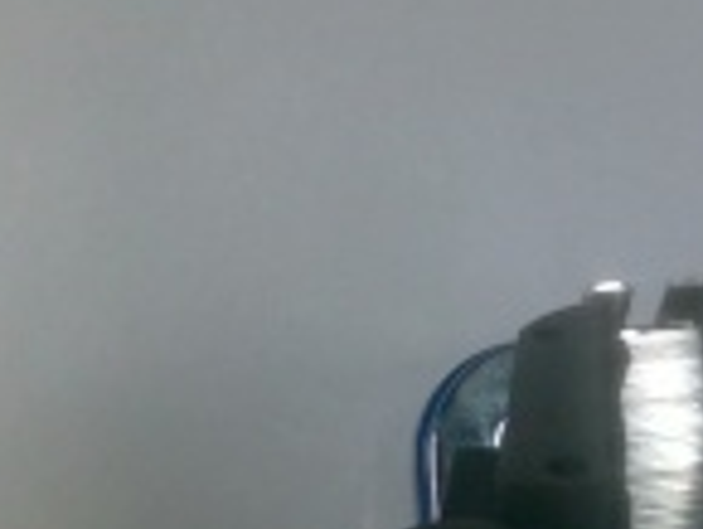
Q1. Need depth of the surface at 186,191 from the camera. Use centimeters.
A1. Its depth is about 17.0 cm.

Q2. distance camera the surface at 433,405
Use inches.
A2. The surface at 433,405 sits about 5.7 in away.

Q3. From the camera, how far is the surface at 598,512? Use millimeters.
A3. The surface at 598,512 sits about 73 mm away.

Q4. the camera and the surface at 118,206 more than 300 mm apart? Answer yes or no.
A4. No

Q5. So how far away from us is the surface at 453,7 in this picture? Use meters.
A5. It's roughly 0.177 m from the lens.

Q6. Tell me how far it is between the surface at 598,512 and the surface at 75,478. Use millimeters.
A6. Roughly 98 mm.

